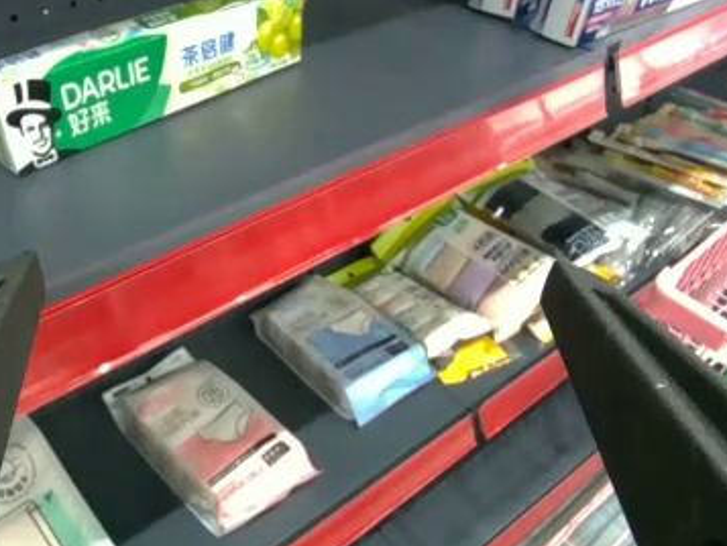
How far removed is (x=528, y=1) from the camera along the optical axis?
1.815ft

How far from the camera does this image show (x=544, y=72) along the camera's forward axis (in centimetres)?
47.8

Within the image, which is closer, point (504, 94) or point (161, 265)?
point (161, 265)

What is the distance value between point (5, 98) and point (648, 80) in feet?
1.55

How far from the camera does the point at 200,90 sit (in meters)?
0.42

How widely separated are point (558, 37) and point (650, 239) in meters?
0.52

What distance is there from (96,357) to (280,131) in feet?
0.58

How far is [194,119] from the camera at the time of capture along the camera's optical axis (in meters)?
0.41

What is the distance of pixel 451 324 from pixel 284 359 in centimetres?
20.5

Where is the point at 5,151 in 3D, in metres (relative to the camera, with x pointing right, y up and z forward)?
(-0.193, 0.066, 0.337)

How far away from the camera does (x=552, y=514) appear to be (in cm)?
119.7

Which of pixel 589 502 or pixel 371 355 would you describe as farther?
pixel 589 502

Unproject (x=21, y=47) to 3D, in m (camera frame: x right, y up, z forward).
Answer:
(-0.266, 0.177, 0.491)

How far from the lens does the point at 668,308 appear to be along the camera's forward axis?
2.152 ft

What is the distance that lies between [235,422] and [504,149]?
1.309 ft

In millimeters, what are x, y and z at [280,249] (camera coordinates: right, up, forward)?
(-45, 12, 350)

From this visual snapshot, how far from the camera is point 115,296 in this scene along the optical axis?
29.0 centimetres

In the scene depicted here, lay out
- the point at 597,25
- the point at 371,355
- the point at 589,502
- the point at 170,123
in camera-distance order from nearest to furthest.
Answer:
the point at 170,123, the point at 597,25, the point at 371,355, the point at 589,502

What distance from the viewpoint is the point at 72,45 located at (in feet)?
1.14

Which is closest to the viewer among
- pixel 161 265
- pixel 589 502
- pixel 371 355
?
pixel 161 265

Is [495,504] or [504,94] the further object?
[495,504]

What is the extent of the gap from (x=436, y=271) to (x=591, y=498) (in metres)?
0.57

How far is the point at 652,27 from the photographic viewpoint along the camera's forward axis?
568 mm
